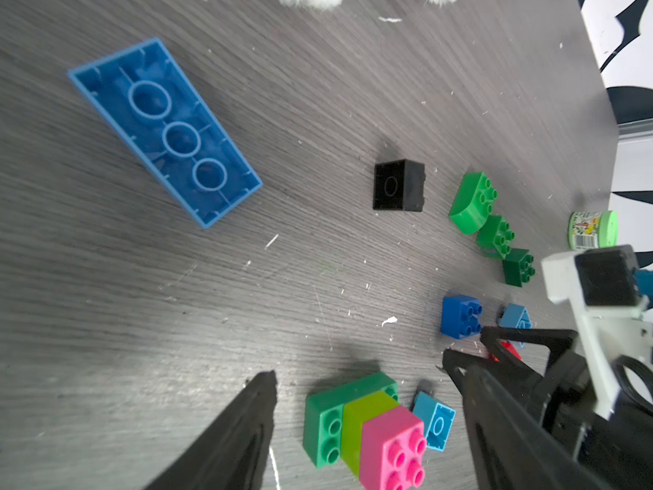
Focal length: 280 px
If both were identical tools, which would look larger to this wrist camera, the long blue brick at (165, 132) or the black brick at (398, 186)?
The long blue brick.

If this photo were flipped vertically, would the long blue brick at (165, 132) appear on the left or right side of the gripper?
Left.

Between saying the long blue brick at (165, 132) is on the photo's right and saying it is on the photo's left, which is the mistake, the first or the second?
The first.

